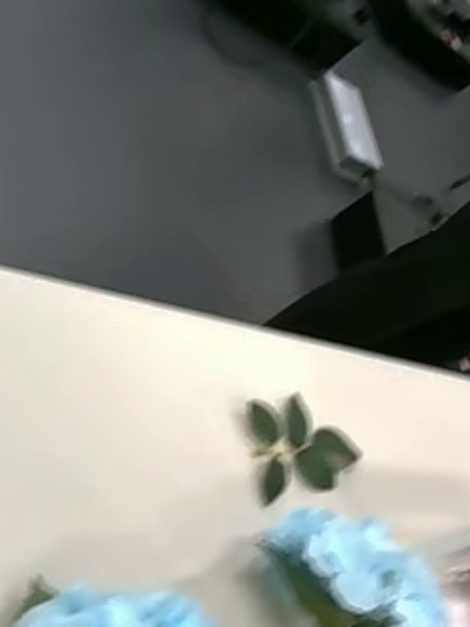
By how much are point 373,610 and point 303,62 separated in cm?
259.2

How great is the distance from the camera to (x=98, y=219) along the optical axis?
179.8cm

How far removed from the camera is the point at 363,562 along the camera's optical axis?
57.6 centimetres

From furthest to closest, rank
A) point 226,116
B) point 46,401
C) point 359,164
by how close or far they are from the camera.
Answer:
point 359,164, point 226,116, point 46,401

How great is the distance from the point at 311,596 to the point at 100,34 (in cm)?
184.0

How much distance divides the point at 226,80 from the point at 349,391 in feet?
5.976

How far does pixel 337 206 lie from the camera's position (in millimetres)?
2605

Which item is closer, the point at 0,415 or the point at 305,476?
the point at 0,415

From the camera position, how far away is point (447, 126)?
12.011 ft

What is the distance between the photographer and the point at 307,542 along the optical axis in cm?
56.5

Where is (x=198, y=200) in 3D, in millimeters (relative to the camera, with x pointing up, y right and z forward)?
(298, -95, 2087)

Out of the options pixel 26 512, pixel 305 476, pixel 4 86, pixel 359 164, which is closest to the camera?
pixel 26 512

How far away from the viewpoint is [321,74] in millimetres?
2894

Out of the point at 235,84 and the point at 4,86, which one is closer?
the point at 4,86

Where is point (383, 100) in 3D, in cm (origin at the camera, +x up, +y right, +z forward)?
(88.8, 62.0, 327.2)

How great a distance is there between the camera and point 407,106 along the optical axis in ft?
11.257

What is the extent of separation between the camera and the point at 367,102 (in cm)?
315.4

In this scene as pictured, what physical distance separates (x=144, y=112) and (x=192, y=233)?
35.8cm

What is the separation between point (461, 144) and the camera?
368.1 cm

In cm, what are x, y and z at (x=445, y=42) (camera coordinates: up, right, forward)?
(126.1, 97.8, 364.0)

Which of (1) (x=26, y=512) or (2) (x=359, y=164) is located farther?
(2) (x=359, y=164)

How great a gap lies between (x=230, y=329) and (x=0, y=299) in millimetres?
228

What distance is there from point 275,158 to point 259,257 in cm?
44.0
